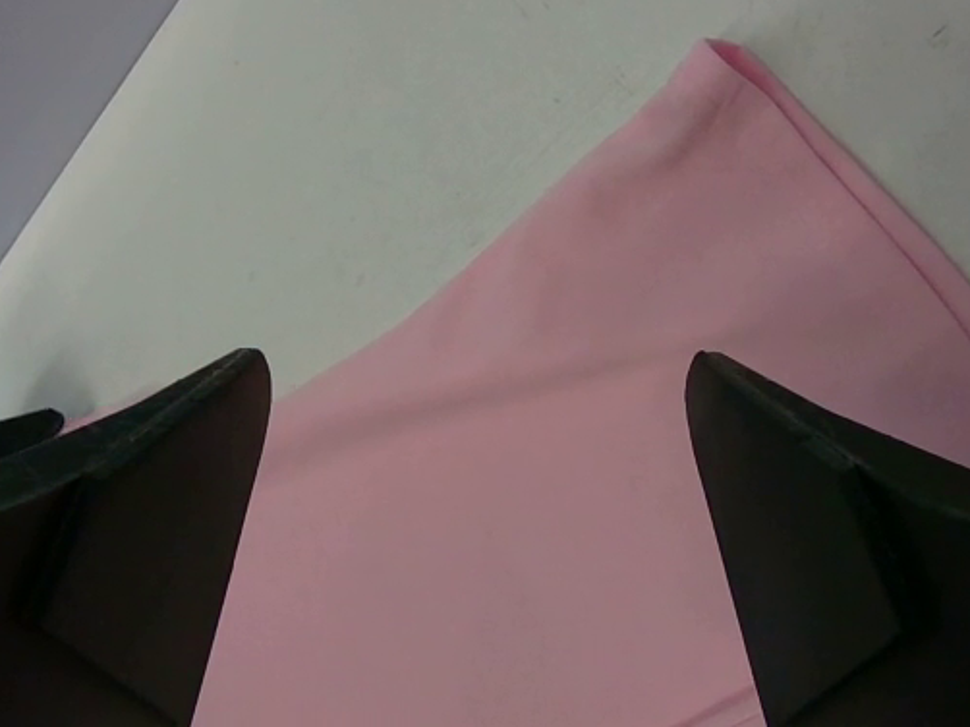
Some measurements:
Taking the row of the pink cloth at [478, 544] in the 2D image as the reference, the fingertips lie above it.
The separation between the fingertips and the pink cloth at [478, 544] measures 171 mm.
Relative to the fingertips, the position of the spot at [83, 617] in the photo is lower.
